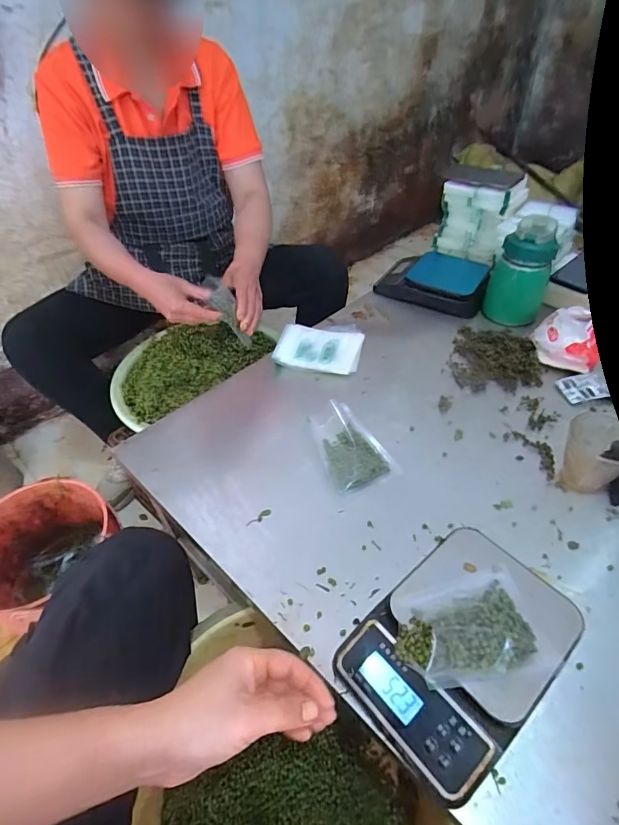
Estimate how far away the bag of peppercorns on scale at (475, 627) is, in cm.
41.2
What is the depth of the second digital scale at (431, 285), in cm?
97.4
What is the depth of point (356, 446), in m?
0.625
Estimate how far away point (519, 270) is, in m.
0.814
